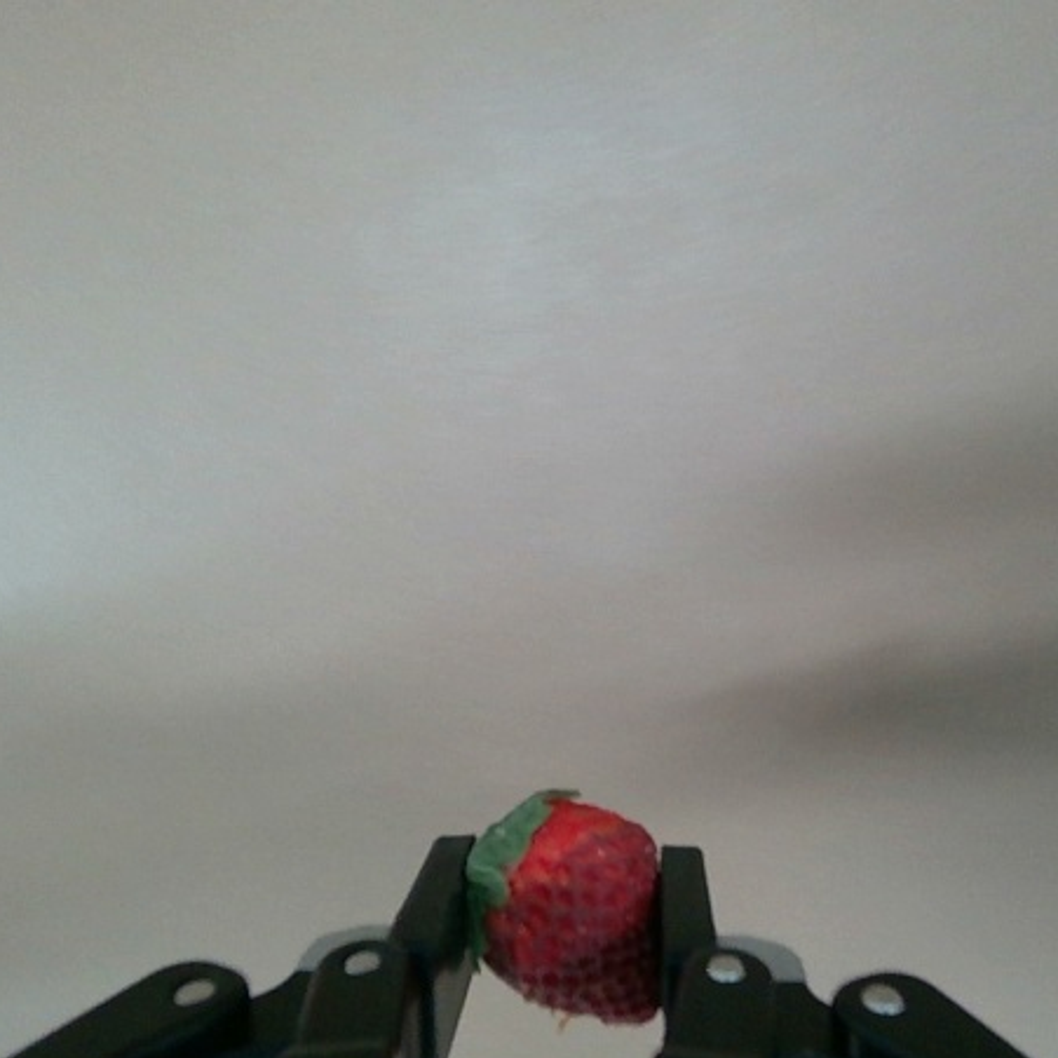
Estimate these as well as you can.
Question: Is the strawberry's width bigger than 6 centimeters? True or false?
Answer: false

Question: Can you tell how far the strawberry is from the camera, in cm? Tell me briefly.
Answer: Looks like 13.5 centimeters.

